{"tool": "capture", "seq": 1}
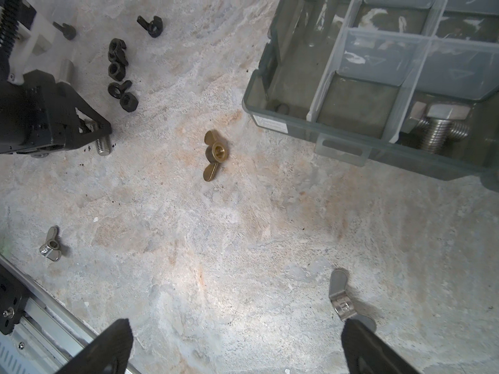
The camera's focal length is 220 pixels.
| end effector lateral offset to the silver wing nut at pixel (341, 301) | Right 3.9 inches. |
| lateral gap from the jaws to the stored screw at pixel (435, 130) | Right 6.5 inches. |
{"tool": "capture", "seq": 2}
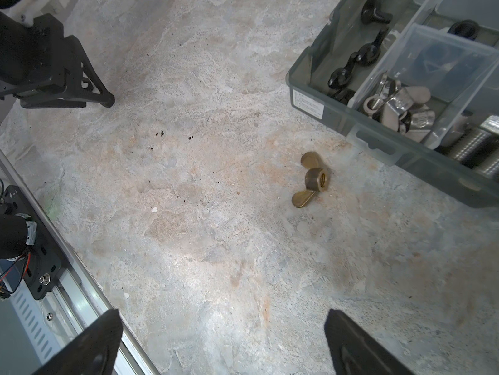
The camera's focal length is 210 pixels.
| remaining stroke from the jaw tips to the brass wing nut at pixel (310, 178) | 5.4 inches. |
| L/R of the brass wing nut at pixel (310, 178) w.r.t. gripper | Right. |
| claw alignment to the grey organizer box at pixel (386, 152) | Right 5.8 inches and up 1.5 inches. |
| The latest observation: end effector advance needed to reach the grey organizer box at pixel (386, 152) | 4.7 inches. |
